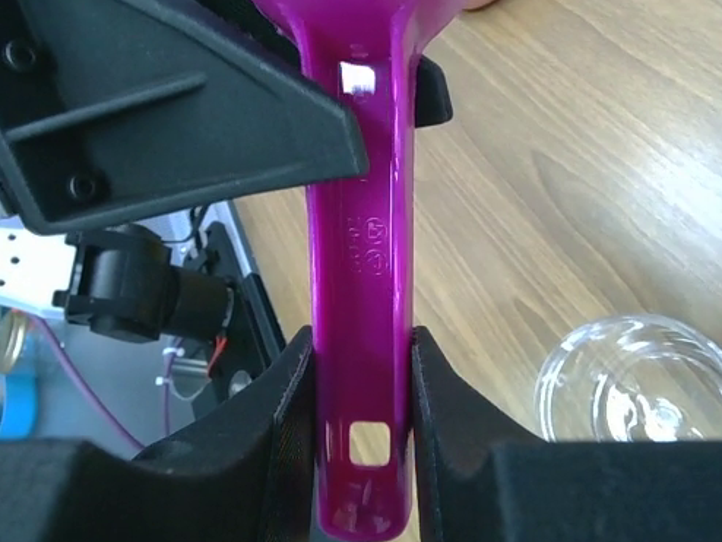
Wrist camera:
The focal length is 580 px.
nearer the camera? the surface at (390,357) or the surface at (298,260)
The surface at (390,357)
How far does the surface at (146,180) lie from the point of view of this shot? Answer in centimetres. Roughly is fine.
13 centimeters
So how far away from us is the surface at (184,365) in this picture? Answer in centimetres. Roughly is fine.
57 centimeters
Estimate depth: the surface at (709,244). Answer in centimetres. Roughly is fine.
27 centimeters
whats closer to the camera the surface at (534,222) or the surface at (79,78)
The surface at (79,78)
